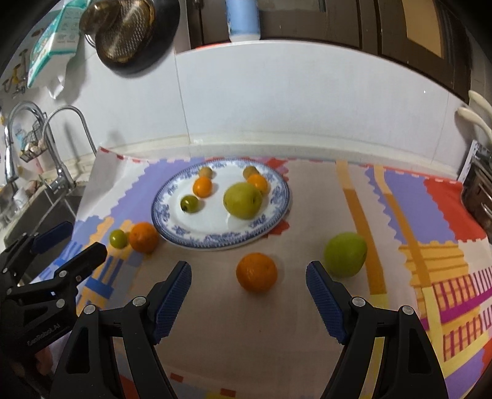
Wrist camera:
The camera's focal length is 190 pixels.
Give the 3D distance separating the yellow-green fruit at (243, 198) and the orange fruit at (255, 270). Use millimeters.
=> 98 millimetres
In this image, which is closer: the orange fruit at (255, 270) or the yellow-green fruit at (243, 198)?
=> the orange fruit
In the real world, how wide is the yellow-green fruit at (243, 198)? Use millimeters.
=> 50 millimetres
